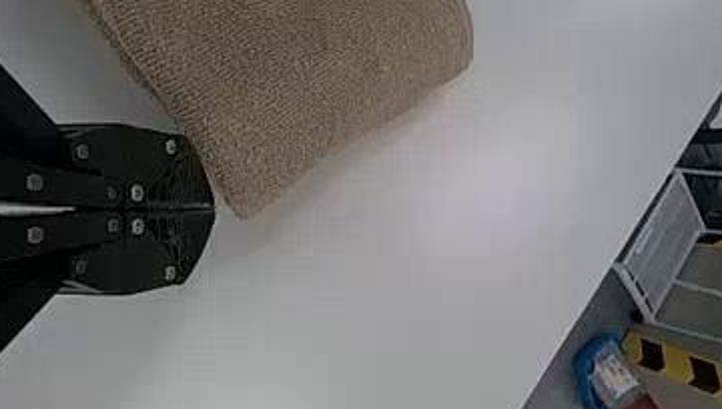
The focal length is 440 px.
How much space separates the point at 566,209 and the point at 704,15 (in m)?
0.29

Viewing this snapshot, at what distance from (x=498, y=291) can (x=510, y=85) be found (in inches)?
6.37

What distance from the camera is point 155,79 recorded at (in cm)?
17.5

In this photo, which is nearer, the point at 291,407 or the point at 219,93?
the point at 219,93

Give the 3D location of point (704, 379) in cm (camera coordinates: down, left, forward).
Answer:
(67.6, -132.4, 166.4)

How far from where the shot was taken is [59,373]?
0.21 m

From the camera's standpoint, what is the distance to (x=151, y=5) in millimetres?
171

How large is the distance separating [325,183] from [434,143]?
0.285 feet

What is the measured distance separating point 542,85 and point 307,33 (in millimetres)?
226

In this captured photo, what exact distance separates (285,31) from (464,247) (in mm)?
202

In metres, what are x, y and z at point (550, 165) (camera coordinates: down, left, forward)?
(-0.033, -0.159, 0.364)

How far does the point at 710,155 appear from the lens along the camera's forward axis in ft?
7.03

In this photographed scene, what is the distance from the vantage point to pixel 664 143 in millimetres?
447

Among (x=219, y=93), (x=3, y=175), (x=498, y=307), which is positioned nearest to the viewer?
(x=3, y=175)

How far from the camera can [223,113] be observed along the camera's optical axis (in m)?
0.19

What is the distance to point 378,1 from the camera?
0.22 metres

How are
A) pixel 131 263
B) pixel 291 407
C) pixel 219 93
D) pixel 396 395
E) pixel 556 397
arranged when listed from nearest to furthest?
pixel 131 263 → pixel 219 93 → pixel 291 407 → pixel 396 395 → pixel 556 397

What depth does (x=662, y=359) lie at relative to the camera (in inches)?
70.78

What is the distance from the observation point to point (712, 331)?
5.609ft

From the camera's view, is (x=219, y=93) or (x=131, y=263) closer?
(x=131, y=263)

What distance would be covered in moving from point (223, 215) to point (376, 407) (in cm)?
17.1

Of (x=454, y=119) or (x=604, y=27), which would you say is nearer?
(x=454, y=119)

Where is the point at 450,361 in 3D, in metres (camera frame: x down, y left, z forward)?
(0.119, -0.067, 0.329)
